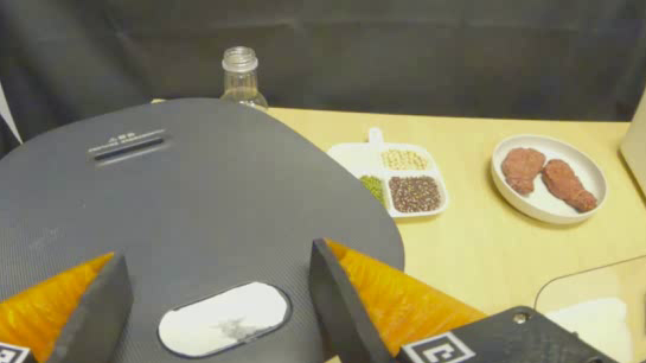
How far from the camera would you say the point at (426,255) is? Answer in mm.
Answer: 457 mm.
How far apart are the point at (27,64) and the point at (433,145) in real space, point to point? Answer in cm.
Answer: 81.7 cm.
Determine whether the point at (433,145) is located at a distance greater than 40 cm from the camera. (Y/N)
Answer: Y.
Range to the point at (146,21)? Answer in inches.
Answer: 23.4 in.
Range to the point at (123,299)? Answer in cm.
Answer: 14.0 cm.
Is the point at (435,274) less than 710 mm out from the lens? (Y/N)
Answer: Y.
